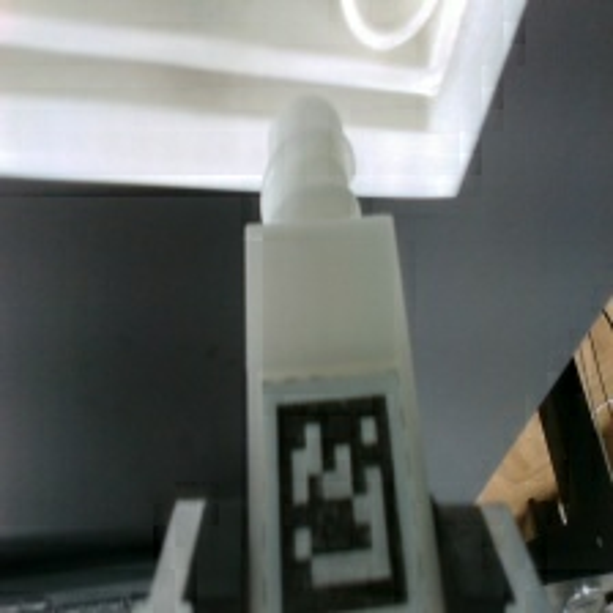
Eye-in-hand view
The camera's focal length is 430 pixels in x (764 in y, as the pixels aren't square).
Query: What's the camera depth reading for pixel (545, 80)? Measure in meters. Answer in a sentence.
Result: It's 0.195 m away.
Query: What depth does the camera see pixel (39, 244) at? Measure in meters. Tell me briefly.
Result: Roughly 0.206 m.
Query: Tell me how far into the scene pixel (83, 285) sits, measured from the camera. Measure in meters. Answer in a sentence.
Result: Pixel (83, 285) sits about 0.224 m away.
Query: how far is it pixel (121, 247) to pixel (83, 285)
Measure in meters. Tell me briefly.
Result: Roughly 0.028 m.
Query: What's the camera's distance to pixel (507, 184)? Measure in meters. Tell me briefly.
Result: 0.224 m, roughly.
